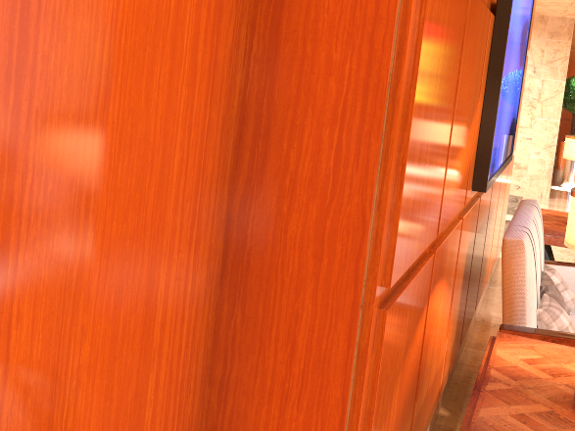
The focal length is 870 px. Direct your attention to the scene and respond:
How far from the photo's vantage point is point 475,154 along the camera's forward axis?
3.58m

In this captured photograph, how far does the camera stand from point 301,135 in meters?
1.89

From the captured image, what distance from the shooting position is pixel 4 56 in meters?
1.07

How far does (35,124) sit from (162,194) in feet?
1.53

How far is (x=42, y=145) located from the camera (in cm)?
119

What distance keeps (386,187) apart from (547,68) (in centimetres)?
1232

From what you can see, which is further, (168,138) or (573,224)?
(573,224)

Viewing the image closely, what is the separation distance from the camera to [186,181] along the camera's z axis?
1.71 meters

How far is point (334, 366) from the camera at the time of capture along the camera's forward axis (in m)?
1.94

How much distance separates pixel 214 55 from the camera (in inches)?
68.5

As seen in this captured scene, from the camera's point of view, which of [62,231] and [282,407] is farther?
[282,407]

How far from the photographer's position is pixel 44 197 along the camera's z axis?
1.22 meters

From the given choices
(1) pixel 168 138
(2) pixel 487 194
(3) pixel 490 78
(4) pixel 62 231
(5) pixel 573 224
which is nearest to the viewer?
(4) pixel 62 231

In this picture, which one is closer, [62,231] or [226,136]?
[62,231]

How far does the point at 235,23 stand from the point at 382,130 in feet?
1.27

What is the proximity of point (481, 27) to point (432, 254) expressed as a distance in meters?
0.89

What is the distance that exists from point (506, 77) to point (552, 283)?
1.16 m

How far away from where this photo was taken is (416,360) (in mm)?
2651

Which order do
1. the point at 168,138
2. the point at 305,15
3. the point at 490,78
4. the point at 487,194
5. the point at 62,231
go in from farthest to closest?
the point at 487,194 > the point at 490,78 > the point at 305,15 > the point at 168,138 > the point at 62,231

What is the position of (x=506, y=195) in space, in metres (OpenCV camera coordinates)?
(1.68, -0.16, 6.89)

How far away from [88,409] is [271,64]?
84cm

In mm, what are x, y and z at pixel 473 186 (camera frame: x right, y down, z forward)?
(754, -121, 3623)

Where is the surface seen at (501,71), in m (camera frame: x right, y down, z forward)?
(0.85, -0.58, 3.53)
